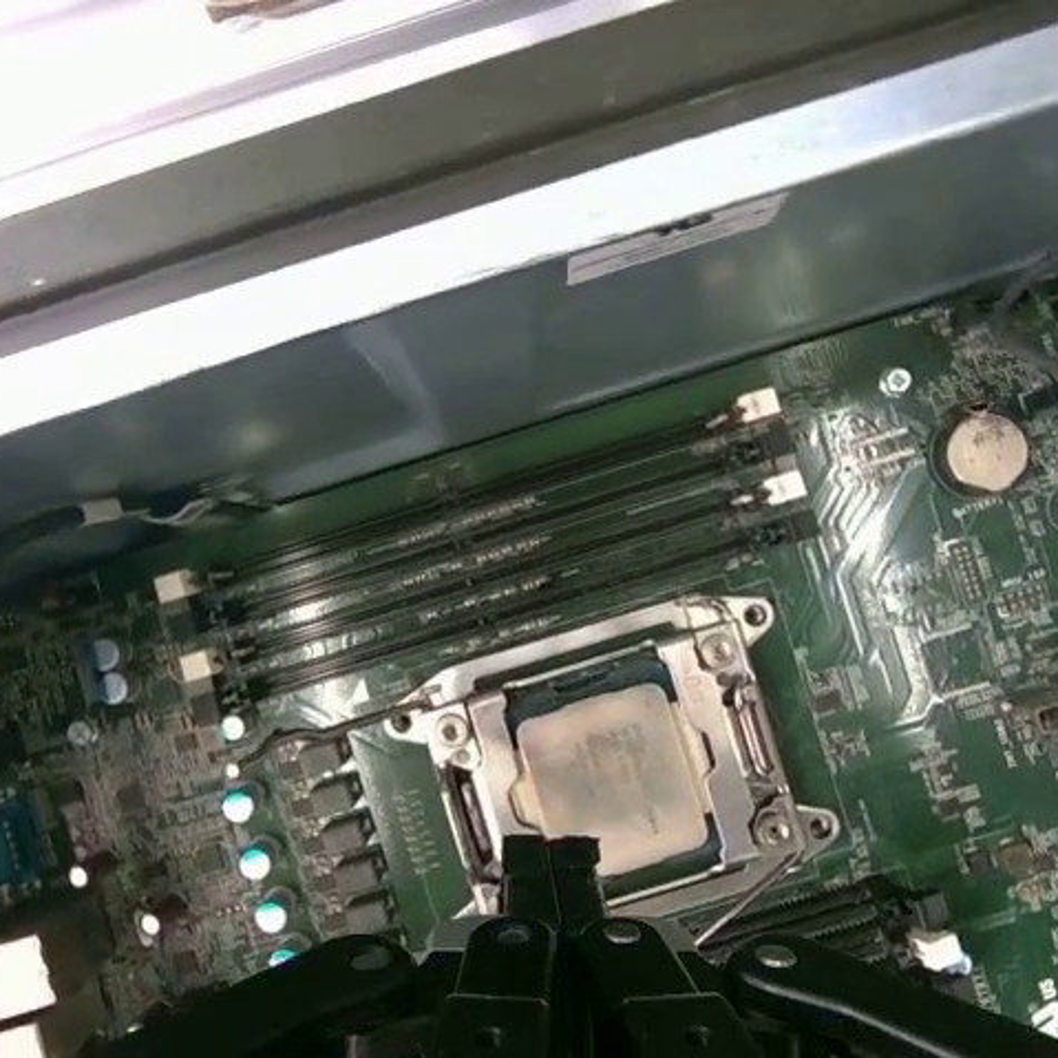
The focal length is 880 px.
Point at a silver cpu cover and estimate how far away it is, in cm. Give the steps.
Position in the image: (621, 732)
Edge pixels: (453, 827), (772, 731)
Apparent size = sqrt((772 - 453)**2 + (827 - 731)**2) = 333 px
True size ~ 8.3 cm
Distance = focal length * true size / apparent size = 880 * 8.3 / 333 = 21.9 cm
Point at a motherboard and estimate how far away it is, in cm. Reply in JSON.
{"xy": [794, 626], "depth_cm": 22.2}
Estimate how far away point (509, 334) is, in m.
0.14
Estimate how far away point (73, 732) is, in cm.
22.7
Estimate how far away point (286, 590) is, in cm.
22.6
